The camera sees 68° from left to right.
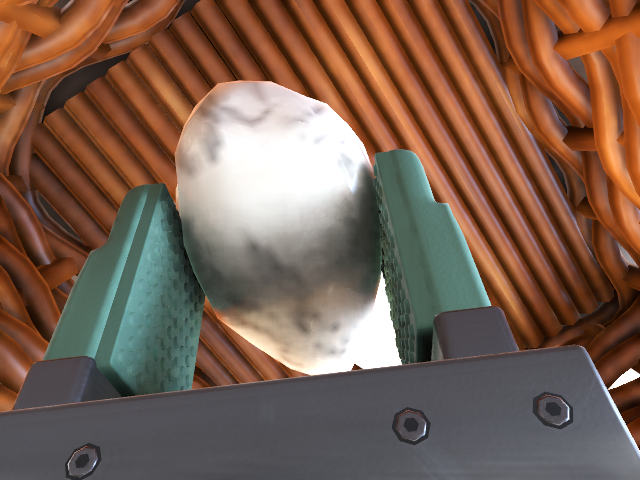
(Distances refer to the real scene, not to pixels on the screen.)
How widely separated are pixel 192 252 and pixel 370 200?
46 millimetres

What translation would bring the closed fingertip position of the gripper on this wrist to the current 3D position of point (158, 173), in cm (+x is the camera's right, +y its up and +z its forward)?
(-6.2, 2.5, 8.1)

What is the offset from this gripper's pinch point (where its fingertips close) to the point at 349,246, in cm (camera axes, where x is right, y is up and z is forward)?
(1.8, -0.6, -1.6)

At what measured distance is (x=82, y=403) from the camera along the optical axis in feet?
0.227

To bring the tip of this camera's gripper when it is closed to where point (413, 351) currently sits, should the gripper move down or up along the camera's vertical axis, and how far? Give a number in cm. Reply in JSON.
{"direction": "down", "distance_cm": 2.5}

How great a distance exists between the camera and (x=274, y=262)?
11.2cm

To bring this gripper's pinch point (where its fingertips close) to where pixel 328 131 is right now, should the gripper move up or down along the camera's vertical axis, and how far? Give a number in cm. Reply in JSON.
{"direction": "up", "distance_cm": 2.1}

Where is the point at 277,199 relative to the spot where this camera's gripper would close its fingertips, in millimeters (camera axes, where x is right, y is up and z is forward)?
(1, 4, -22)

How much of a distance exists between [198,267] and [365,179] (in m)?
0.047

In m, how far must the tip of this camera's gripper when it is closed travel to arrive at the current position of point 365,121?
0.104

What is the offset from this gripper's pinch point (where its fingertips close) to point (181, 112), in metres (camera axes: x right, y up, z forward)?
(-0.050, 0.050, 0.075)

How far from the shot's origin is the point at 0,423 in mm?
68

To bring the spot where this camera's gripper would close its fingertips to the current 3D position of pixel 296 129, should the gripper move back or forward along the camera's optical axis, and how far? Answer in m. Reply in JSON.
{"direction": "back", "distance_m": 0.019}

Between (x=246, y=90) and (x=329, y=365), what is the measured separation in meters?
0.077

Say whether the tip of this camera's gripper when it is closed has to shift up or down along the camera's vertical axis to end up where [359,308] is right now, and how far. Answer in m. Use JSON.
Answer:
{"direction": "down", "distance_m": 0.023}

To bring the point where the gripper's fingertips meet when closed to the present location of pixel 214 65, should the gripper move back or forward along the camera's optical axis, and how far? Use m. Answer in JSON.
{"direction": "forward", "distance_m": 0.072}

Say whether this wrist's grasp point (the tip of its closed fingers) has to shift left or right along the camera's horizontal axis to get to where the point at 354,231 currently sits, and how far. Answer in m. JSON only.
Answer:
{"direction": "right", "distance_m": 0.019}

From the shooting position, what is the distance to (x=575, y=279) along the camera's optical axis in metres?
0.249

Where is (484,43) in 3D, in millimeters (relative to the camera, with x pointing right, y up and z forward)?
(73, 88, 212)

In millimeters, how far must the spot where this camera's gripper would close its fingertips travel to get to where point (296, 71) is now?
106
